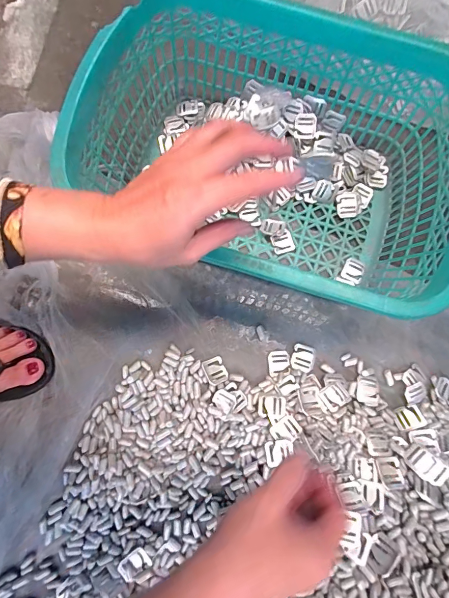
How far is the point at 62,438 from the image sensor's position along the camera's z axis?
1.404 feet

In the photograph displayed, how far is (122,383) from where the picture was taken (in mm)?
460

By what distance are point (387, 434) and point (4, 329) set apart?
51.1cm

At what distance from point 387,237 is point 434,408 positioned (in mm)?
238

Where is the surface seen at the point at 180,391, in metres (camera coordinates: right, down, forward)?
(-0.057, 0.121, 0.463)

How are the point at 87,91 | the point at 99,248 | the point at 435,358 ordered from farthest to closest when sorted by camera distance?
the point at 435,358, the point at 87,91, the point at 99,248

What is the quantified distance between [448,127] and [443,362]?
308 millimetres

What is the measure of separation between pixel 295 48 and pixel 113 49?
0.226 m

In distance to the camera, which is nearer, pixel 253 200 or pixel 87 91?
pixel 87 91

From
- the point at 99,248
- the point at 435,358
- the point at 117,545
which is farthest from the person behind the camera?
the point at 435,358

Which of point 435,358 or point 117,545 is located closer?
point 117,545

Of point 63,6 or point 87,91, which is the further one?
point 63,6

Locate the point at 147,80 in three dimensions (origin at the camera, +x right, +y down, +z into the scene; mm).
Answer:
(-107, -302, 476)

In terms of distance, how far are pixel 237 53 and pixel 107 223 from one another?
14.74 inches

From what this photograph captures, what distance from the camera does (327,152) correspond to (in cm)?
51.4

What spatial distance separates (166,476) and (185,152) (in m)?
0.381

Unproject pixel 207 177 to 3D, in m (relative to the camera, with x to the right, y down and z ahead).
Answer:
(-0.011, -0.081, 0.231)

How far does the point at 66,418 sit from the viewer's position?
1.409 feet

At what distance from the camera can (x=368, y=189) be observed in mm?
531

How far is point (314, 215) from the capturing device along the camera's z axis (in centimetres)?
52.6

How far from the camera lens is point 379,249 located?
50.9cm

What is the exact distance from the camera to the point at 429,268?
0.393 metres

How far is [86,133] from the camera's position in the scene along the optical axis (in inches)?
15.38
